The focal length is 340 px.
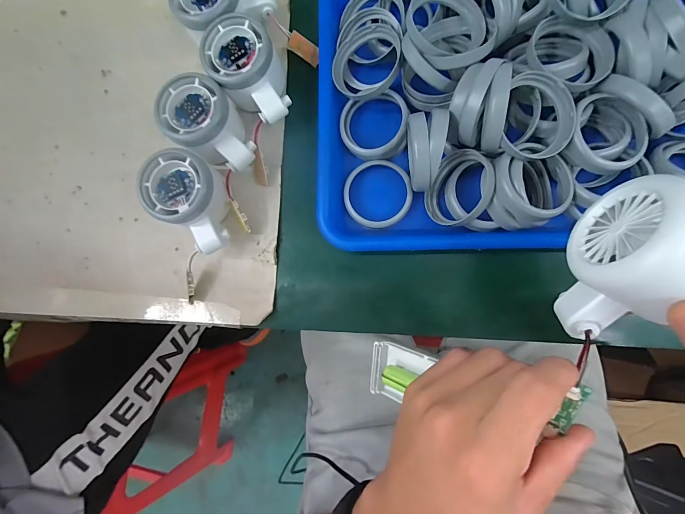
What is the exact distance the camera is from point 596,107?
26.6 cm

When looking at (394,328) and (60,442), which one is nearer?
(394,328)

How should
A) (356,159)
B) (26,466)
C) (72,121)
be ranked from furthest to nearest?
(26,466)
(72,121)
(356,159)

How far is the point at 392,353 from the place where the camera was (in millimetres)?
240

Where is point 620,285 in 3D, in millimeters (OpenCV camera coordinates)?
(127, 13, 153)

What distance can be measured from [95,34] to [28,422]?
1.599ft

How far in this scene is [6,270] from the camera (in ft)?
1.041

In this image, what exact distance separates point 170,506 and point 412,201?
1202 millimetres

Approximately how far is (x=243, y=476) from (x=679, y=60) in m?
1.185

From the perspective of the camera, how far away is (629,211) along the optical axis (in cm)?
15.3

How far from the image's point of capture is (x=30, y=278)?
0.313 meters

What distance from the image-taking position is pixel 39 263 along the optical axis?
1.026 ft

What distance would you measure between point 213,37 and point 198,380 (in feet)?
2.496

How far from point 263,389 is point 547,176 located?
0.932 m

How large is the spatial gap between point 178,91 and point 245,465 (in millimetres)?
1026

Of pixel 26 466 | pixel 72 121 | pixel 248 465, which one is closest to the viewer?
pixel 72 121

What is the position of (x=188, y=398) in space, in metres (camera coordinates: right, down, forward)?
(-0.479, 0.442, 1.046)

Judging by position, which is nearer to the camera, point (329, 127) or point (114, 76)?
point (329, 127)

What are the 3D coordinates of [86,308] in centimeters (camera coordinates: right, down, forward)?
(-23.6, 4.8, 31.0)

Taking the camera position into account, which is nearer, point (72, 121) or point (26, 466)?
point (72, 121)

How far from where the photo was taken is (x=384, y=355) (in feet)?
0.783

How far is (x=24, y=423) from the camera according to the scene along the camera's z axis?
44.5 centimetres

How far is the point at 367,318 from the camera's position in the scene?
286mm
